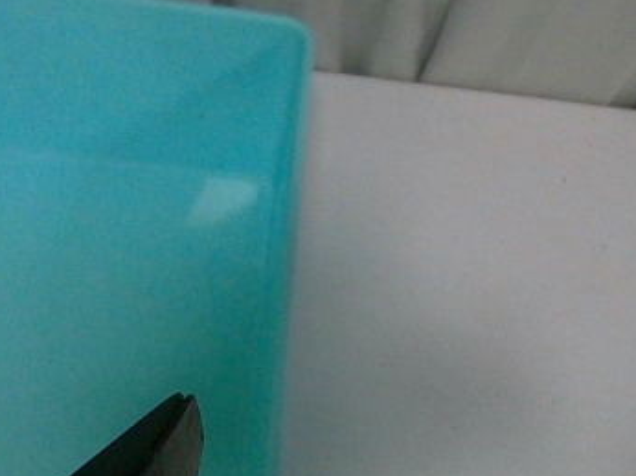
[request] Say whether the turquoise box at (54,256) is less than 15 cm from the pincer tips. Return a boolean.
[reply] False
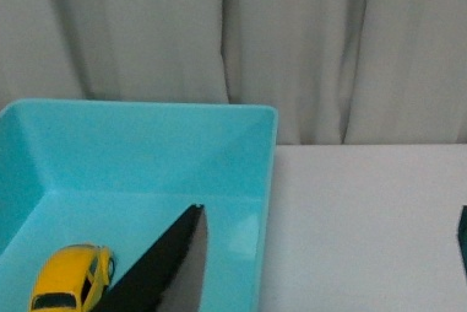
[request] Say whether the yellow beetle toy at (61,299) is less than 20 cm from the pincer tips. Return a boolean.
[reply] False
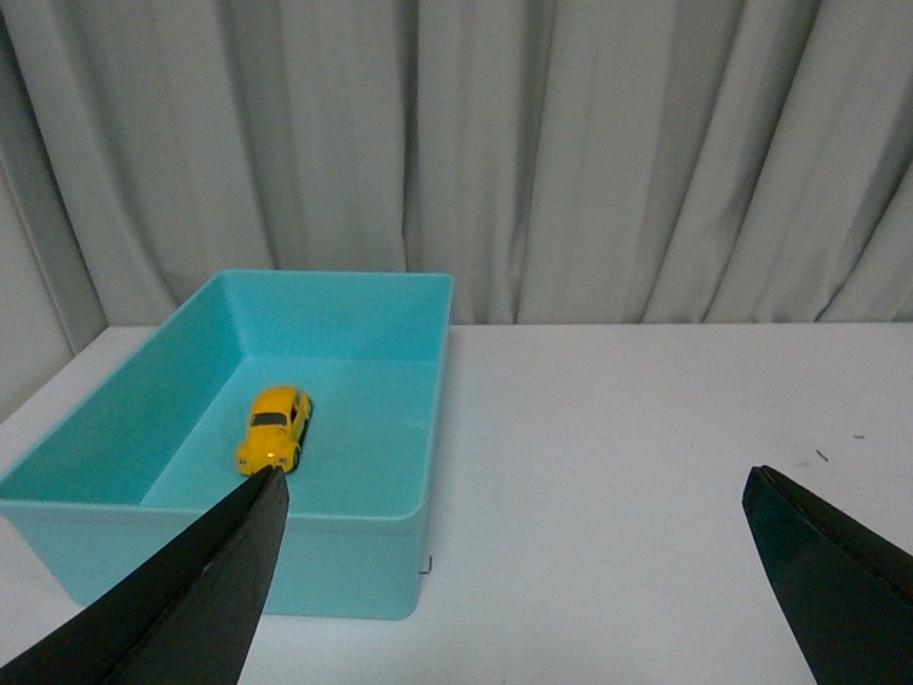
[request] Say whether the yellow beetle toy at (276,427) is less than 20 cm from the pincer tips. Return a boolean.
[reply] False
